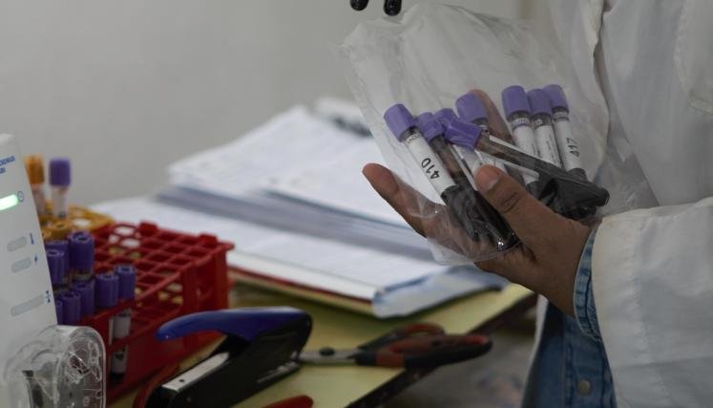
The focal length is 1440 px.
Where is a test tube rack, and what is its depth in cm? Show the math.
Location: (159, 293)
Edge pixels: (115, 398), (177, 232)
Size in pixels = √((177 − 115)² + (398 − 232)²) = 177 px
Actual size ≈ 10.9 cm
Distance from the camera = focal length × actual size ÷ size in pixels = 1440 × 10.9 ÷ 177 = 88.7 cm
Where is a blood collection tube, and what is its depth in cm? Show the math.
Location: (534, 168)
Edge pixels: (451, 122), (602, 204)
Size in pixels = √((602 − 451)² + (204 − 122)²) = 172 px
Actual size ≈ 9.3 cm
Distance from the camera = focal length × actual size ÷ size in pixels = 1440 × 9.3 ÷ 172 = 77.9 cm
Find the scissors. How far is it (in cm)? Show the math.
Location: (406, 350)
Edge pixels: (299, 357), (490, 342)
Size in pixels = √((490 − 299)² + (357 − 342)²) = 192 px
Actual size ≈ 12.1 cm
Distance from the camera = focal length × actual size ÷ size in pixels = 1440 × 12.1 ÷ 192 = 90.8 cm
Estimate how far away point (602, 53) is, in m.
0.822
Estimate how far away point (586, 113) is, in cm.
84.7
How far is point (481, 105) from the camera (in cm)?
81.7
